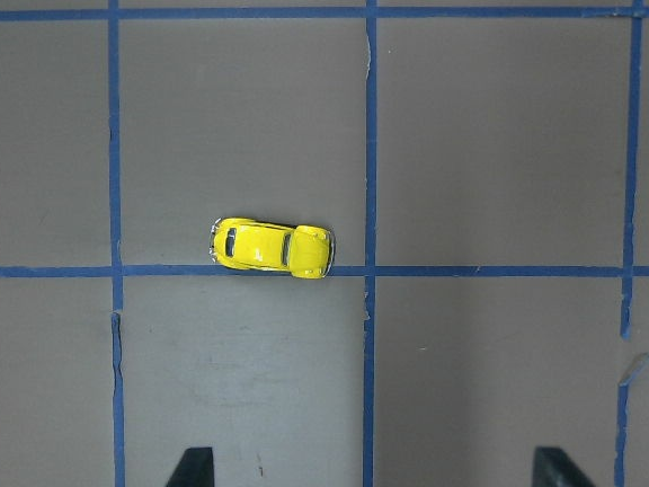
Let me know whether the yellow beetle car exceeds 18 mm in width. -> yes
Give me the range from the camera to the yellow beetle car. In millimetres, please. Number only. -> 459
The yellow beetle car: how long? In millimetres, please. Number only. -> 113
